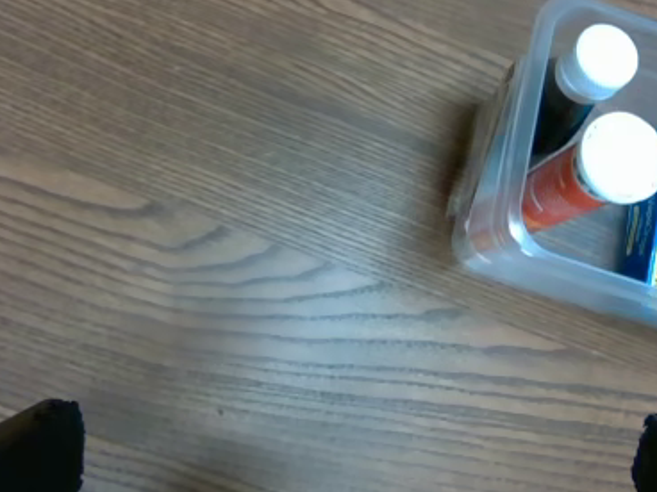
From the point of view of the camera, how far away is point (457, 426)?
1.052 feet

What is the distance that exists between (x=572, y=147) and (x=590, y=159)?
0.68 inches

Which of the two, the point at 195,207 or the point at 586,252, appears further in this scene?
the point at 586,252

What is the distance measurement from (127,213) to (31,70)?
0.311 ft

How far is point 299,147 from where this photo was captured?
333 mm

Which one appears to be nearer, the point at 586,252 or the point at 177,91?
the point at 177,91

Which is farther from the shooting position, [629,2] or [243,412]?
[629,2]

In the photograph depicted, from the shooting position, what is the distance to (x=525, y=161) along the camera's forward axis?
0.251 metres

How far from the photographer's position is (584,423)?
332 mm

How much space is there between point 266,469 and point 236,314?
0.266ft

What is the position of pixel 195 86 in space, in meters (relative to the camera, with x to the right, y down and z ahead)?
(-0.075, -0.091, 0.330)

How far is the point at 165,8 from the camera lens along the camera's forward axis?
0.335 meters

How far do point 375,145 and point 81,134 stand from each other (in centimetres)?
16.2

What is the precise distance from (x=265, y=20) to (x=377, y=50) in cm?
7.0

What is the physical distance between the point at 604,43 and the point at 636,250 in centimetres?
14.3

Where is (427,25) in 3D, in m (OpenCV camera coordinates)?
(0.063, -0.139, 0.358)

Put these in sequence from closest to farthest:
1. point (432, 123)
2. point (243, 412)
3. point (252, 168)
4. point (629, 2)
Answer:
1. point (243, 412)
2. point (252, 168)
3. point (432, 123)
4. point (629, 2)

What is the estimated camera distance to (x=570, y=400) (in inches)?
13.09

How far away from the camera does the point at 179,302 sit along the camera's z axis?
31.0 cm

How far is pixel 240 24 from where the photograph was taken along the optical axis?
340 millimetres

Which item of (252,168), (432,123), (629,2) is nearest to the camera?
(252,168)

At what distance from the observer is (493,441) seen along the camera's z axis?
1.057ft

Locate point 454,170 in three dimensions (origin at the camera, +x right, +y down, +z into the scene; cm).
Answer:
(7.6, -4.6, 34.6)
